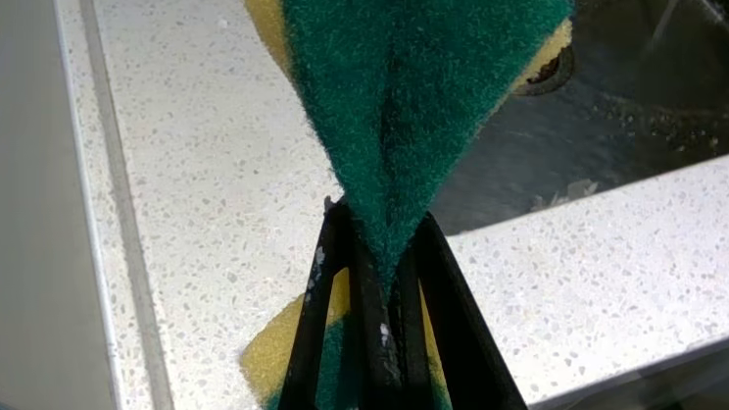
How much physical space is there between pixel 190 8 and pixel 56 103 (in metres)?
0.139

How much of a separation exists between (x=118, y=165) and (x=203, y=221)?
6.5cm

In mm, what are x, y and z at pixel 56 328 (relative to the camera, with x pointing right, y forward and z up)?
(-126, 247, -50)

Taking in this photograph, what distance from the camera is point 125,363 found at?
30.1cm

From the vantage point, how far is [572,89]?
2.398 feet

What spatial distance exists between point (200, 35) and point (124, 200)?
0.143 m

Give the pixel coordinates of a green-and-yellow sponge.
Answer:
(400, 52)

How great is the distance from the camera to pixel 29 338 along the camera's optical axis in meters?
0.219

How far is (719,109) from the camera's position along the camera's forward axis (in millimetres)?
719

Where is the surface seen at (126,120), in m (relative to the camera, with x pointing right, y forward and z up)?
(-0.153, 0.402, 0.054)

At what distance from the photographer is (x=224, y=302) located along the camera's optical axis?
339mm

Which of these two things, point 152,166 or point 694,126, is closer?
point 152,166

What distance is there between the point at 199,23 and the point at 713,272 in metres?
0.362

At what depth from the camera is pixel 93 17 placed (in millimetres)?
449

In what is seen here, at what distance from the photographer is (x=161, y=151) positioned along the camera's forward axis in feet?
1.279

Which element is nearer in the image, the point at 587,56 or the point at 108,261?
the point at 108,261

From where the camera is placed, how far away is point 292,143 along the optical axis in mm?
394
